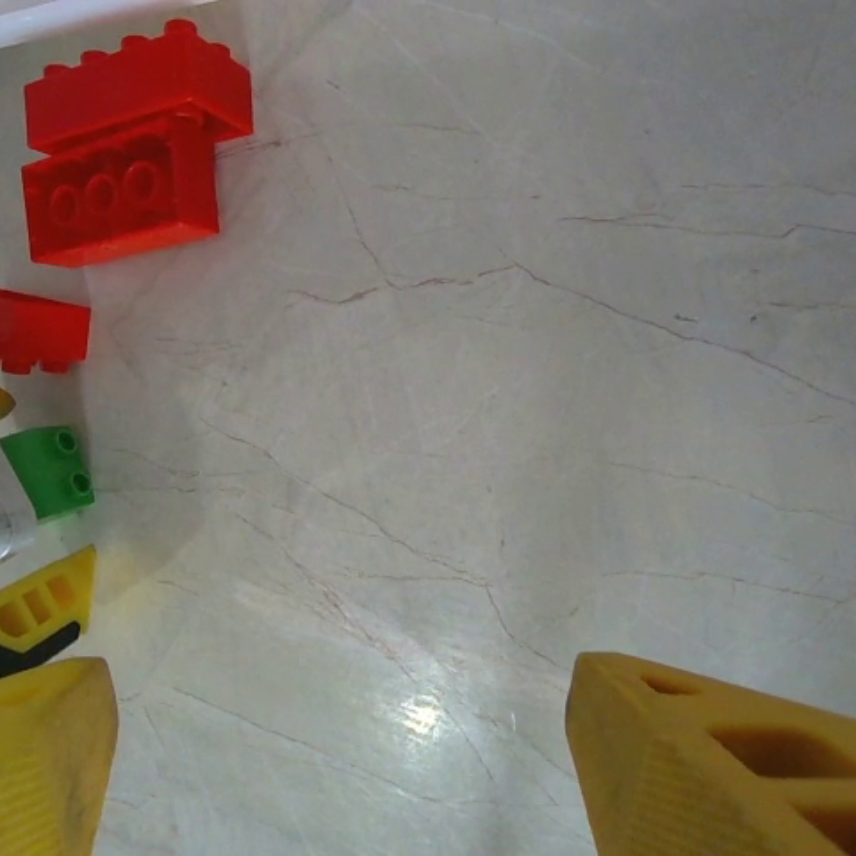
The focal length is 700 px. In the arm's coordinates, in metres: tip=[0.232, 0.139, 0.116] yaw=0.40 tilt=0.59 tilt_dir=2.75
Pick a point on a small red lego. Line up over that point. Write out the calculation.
Small red lego: at (129, 123)
Going straight down, the gripper lands at: (508, 540)
Gap right in the image: about -0.101 m
Gap up in the image: about 0.120 m
Image right, in the arm's axes = (cos(yaw), sin(yaw)) = (cos(0.40), sin(0.40)) = (0.921, 0.389)
Image up, in the arm's axes = (-sin(yaw), cos(yaw)) = (-0.389, 0.921)
Move = gap right * image right + gap up * image up = -0.101 * (0.921, 0.389) + 0.120 * (-0.389, 0.921) = (-0.140, 0.071) m
New position = tip + move = (0.232, 0.139) + (-0.140, 0.071) = (0.092, 0.210) m
Distance to move = sqrt((-0.140)^2 + 0.071^2) = 0.157 m
Lined up to begin with (within 0.02 m)? 0.157 >= 0.02, so no
